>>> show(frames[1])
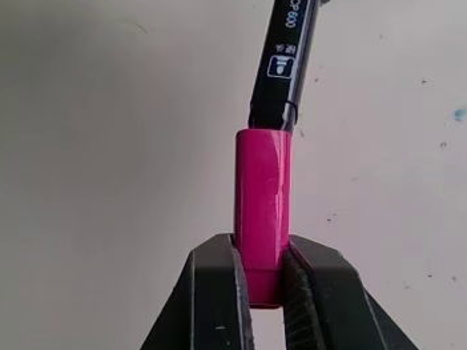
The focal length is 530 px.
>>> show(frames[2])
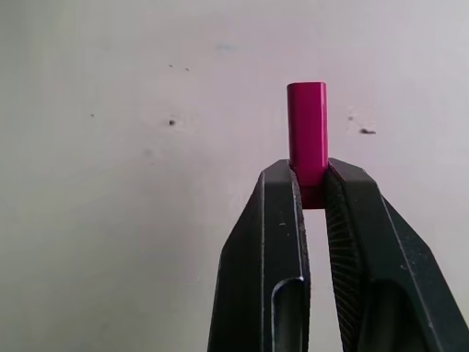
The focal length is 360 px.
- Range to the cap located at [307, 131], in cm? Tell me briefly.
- From the viewpoint of this photo, the cap located at [307, 131] is 9.4 centimeters away.
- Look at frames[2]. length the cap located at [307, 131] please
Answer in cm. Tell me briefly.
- The longest measurement of the cap located at [307, 131] is around 3.2 centimeters.
